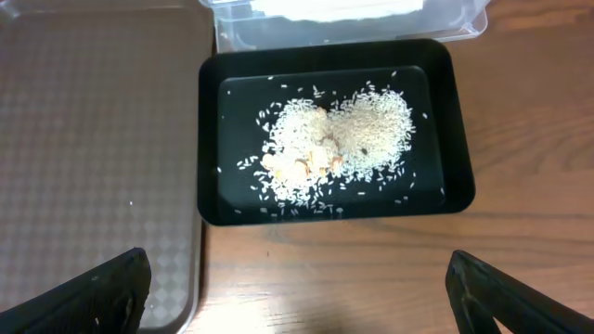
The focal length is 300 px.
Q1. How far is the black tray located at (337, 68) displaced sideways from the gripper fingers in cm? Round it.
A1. 5 centimetres to the right

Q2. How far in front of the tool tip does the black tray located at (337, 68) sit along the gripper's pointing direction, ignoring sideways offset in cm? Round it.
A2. 30 centimetres

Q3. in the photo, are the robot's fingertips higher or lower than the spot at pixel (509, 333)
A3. higher

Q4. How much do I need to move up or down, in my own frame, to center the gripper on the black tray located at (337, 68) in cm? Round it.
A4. 3 centimetres up

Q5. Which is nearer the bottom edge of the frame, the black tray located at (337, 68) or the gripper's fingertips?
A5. the gripper's fingertips

